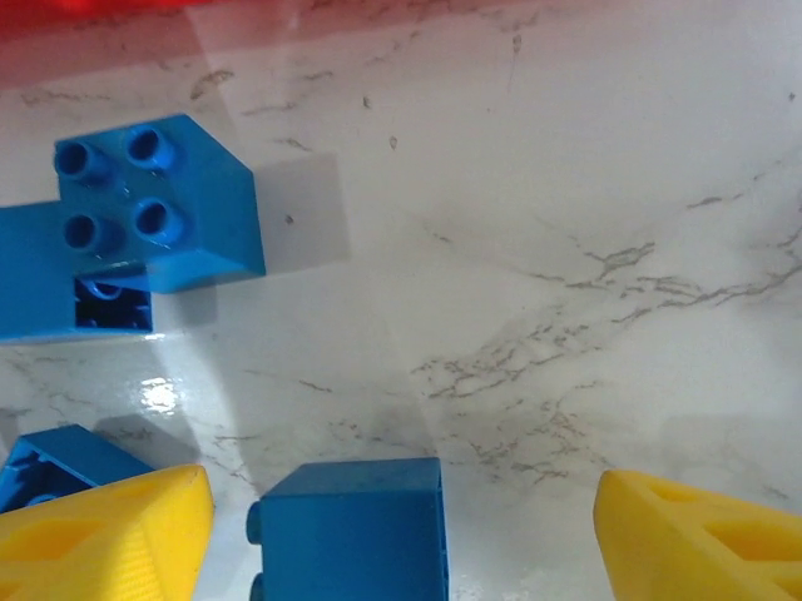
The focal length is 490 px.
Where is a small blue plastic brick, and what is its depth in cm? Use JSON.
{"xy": [159, 213], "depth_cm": 10.4}
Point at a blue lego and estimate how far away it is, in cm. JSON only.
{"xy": [352, 531], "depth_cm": 10.2}
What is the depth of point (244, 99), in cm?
14.7
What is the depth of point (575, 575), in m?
0.127
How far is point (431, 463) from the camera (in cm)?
12.6
